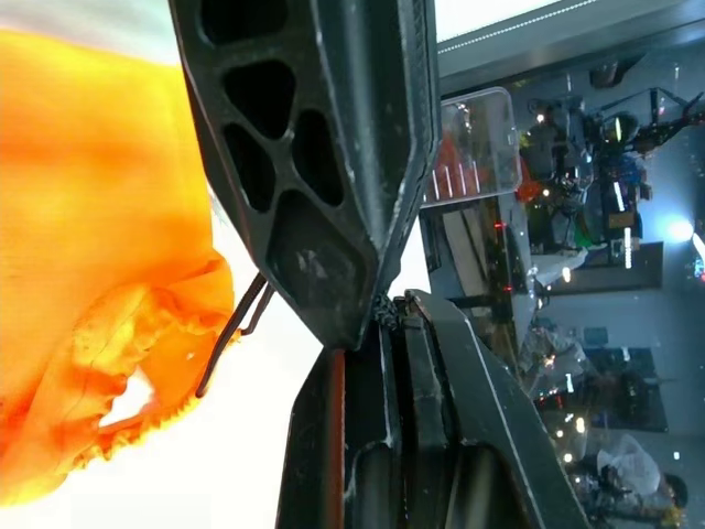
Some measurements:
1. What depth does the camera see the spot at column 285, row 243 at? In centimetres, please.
6.8 centimetres
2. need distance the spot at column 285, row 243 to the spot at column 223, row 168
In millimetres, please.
15 millimetres
